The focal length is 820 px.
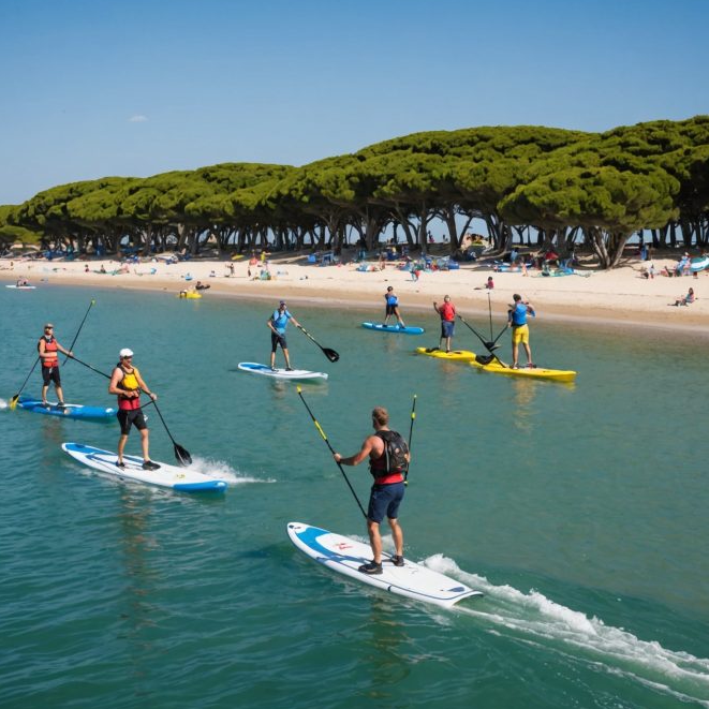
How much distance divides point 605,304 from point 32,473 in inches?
1273

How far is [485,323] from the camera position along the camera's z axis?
120ft

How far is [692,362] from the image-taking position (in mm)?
25751

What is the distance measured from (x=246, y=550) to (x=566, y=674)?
427 centimetres

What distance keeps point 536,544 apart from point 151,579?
4.74 m

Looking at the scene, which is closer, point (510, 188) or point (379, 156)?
point (510, 188)

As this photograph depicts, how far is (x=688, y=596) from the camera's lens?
8.96m

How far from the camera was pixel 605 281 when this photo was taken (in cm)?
4441

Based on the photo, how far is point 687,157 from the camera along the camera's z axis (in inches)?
1910

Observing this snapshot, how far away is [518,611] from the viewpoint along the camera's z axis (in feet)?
27.6

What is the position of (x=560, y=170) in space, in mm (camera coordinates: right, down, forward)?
(12875, -11541, 50987)

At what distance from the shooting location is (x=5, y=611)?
27.6 feet

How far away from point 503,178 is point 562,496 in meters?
43.3

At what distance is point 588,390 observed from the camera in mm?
20805

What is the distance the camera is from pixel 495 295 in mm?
43974

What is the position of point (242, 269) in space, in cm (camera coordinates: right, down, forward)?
(-910, -692, 6671)

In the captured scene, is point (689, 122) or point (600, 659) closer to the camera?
point (600, 659)

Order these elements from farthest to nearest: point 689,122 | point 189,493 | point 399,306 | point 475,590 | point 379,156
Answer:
point 379,156 > point 689,122 > point 399,306 > point 189,493 > point 475,590

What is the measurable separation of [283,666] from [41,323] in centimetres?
3382

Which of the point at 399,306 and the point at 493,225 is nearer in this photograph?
the point at 399,306

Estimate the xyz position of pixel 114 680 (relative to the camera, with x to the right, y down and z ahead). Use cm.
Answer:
(-210, 284, 718)

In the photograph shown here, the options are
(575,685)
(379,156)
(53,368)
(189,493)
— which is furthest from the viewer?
(379,156)

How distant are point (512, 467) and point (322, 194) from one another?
167ft
